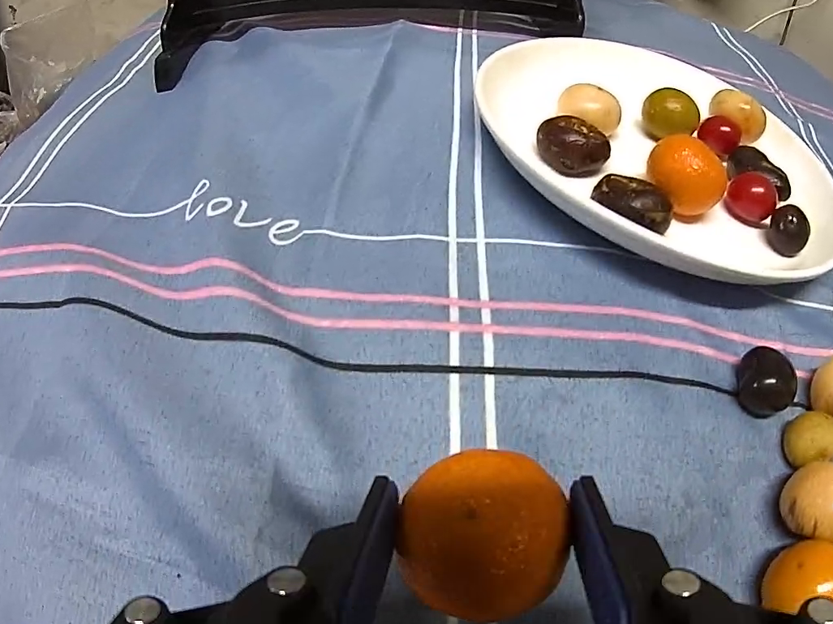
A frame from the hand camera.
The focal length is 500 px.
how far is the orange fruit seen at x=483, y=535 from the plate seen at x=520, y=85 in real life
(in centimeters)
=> They're about 29.1 centimetres apart.
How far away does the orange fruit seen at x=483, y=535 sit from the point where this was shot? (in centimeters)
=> Maybe 10.6 centimetres.
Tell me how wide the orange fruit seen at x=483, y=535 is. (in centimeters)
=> Just about 4.0 centimetres.
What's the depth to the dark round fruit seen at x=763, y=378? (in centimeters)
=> It's 19.3 centimetres away.
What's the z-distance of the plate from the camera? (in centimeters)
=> Roughly 29.4 centimetres.
